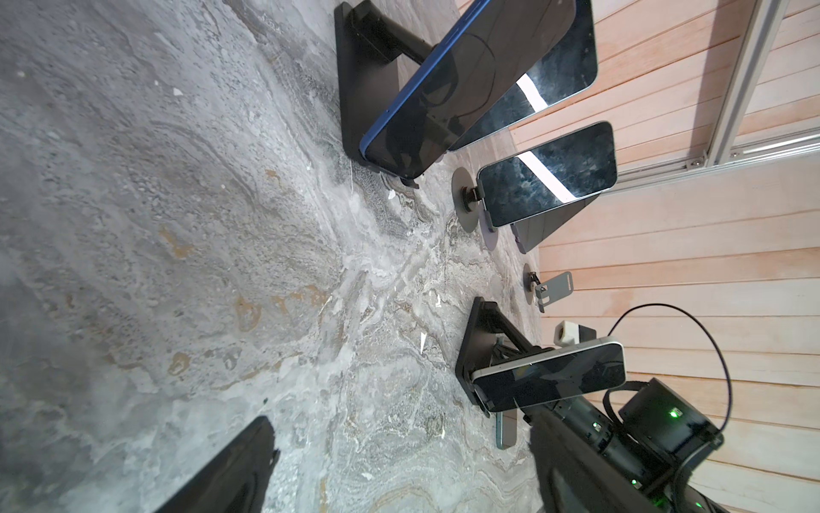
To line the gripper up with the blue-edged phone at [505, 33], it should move 6.3 cm to the right and 12.5 cm up.
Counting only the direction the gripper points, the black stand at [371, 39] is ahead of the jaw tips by 23.0 cm.
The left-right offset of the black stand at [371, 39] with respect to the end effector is 2.2 cm to the left.
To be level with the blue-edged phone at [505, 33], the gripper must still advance 14.4 cm.
